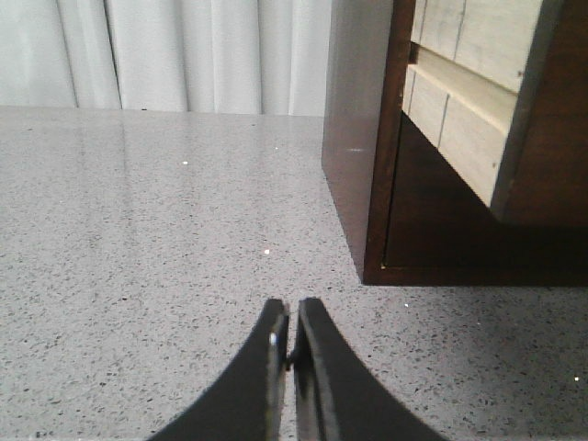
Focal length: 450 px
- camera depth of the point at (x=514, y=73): 5.0in
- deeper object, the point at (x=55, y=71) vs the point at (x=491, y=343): The point at (x=55, y=71)
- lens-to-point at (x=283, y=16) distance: 27.0in
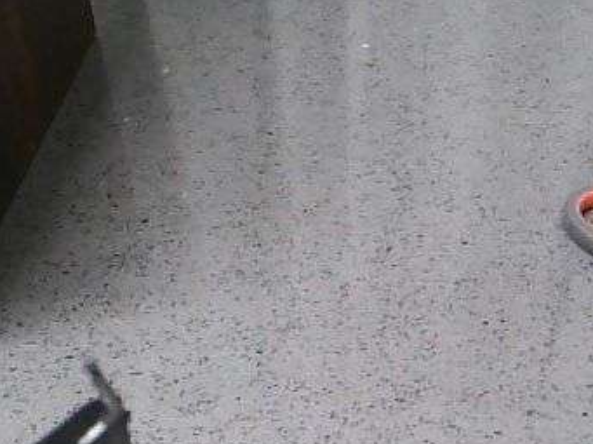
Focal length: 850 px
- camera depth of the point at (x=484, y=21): 21.1in
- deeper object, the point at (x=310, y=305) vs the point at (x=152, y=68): The point at (x=152, y=68)
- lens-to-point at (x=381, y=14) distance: 21.5in
